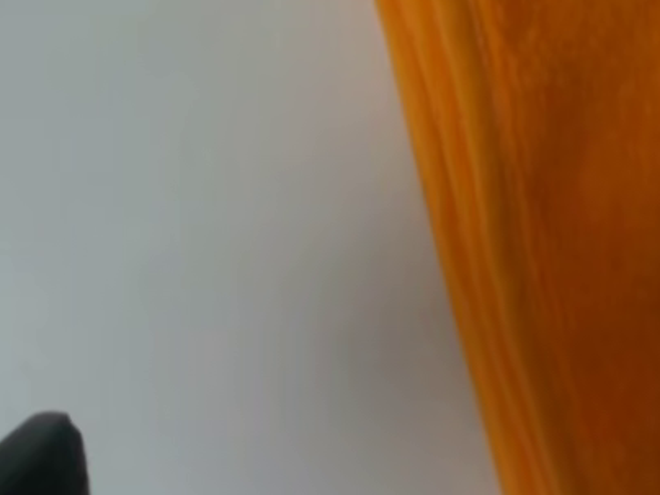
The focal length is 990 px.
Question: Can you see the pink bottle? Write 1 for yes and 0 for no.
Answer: 0

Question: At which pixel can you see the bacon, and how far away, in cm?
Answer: I'd need a view that shows the bacon, and this one doesn't.

